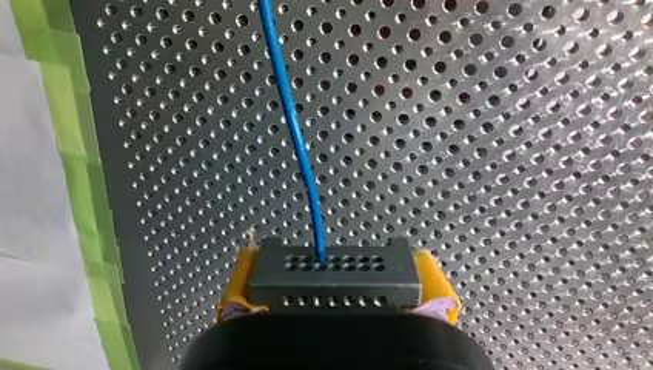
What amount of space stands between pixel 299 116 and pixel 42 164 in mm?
257

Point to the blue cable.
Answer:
[296, 131]

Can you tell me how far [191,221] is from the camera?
436mm

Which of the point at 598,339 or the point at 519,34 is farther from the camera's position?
the point at 598,339

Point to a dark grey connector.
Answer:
[334,276]

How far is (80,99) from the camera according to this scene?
38.6 cm

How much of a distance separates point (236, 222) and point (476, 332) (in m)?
0.250

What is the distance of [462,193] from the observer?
1.209ft

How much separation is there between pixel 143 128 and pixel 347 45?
0.612ft

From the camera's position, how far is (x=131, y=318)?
52.7 cm

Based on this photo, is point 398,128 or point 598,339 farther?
point 598,339

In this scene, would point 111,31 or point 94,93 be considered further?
point 94,93

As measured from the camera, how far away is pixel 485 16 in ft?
0.979

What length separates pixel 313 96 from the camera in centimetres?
35.2

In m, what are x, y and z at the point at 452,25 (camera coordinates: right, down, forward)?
(0.081, -0.113, 0.305)

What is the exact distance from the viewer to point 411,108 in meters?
0.339

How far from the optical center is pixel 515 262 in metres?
0.394

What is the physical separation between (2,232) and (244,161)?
0.311 m

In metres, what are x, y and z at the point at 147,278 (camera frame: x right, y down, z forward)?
(-0.190, 0.084, 0.487)
